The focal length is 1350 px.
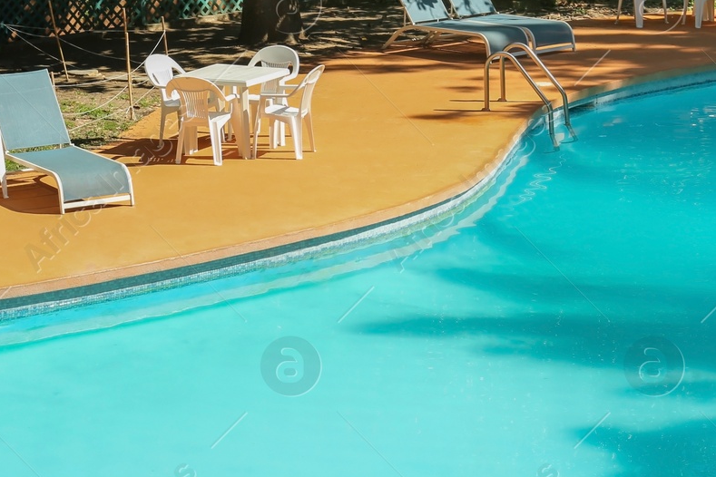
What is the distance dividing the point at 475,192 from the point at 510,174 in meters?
0.95

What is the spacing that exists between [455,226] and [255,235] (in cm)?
163

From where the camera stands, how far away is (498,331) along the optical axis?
25.4 feet

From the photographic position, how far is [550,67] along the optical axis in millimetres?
13605

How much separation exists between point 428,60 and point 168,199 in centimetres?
575

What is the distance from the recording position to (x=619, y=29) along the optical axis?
15922mm

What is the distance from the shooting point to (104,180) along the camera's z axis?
892 centimetres

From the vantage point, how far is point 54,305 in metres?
7.71

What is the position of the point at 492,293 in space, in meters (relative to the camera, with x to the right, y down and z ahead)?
(0.83, 0.34, 8.30)

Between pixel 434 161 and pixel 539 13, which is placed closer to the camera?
pixel 434 161

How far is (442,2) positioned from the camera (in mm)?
14324

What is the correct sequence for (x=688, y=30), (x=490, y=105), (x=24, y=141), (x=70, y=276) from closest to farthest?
(x=70, y=276) → (x=24, y=141) → (x=490, y=105) → (x=688, y=30)

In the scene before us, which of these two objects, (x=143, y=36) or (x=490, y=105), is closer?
(x=490, y=105)

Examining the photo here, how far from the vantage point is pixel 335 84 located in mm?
13025

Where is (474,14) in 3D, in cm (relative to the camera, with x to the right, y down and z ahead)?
(124, -241, 1429)

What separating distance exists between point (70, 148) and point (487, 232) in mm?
2966

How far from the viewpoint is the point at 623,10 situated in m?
17.6

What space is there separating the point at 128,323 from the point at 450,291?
1942 millimetres

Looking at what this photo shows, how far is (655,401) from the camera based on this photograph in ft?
22.4

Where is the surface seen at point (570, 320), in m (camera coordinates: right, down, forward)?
(1.25, 0.48, 7.85)

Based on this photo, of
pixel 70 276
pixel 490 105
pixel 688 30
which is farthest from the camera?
pixel 688 30

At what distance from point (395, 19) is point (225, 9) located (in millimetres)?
2234
